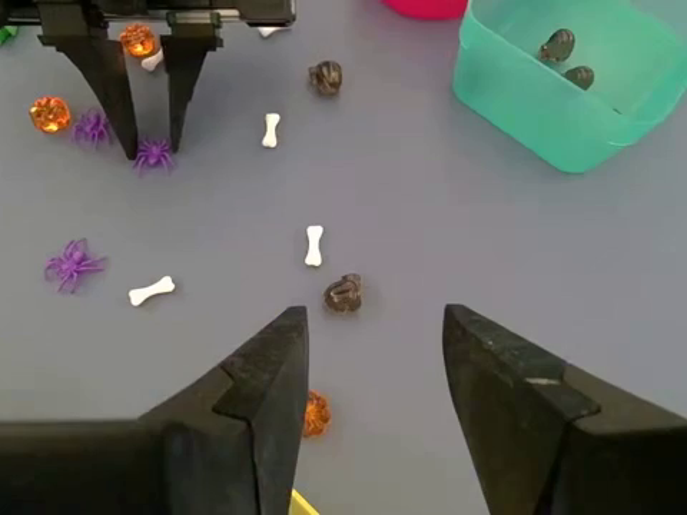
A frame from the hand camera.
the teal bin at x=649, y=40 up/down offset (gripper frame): up 8.6 cm
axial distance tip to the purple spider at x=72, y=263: 15.1 cm
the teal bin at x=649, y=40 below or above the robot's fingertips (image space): above
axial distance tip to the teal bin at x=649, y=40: 28.9 cm
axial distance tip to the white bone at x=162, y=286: 14.3 cm
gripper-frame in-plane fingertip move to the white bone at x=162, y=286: left 10.6 cm, down 5.3 cm
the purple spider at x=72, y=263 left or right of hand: left
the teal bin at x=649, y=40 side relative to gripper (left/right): right
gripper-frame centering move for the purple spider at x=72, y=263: left 16.0 cm, down 4.2 cm
